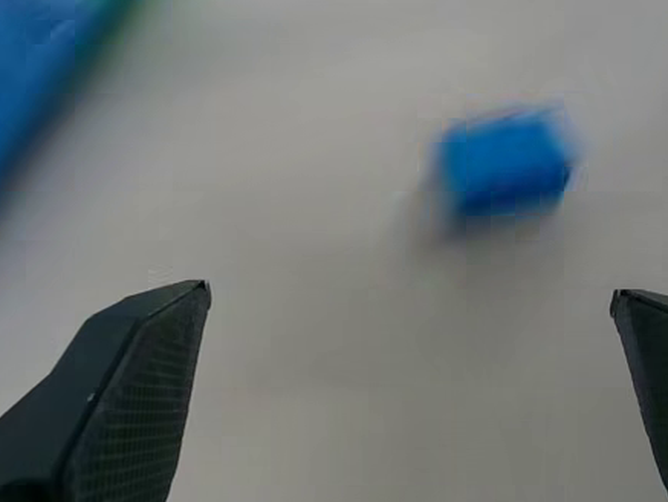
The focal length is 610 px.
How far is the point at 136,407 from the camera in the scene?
0.231ft

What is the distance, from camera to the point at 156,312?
0.079 m

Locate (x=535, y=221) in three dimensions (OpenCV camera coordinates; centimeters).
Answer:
(5.4, -0.8, 15.8)

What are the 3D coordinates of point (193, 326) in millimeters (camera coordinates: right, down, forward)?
(-22, 12, 94)

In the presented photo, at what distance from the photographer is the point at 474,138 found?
160 millimetres

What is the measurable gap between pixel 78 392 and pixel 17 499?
12 millimetres

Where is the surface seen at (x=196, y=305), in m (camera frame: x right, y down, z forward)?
(-0.021, 0.009, 0.096)

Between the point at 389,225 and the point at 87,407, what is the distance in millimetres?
115

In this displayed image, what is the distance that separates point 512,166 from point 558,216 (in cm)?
2.0

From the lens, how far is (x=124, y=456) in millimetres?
68

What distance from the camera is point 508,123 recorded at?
0.526ft

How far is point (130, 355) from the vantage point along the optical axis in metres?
0.069

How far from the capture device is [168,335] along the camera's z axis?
82mm

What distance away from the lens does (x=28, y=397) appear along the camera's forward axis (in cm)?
6.5

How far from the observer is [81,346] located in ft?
0.233
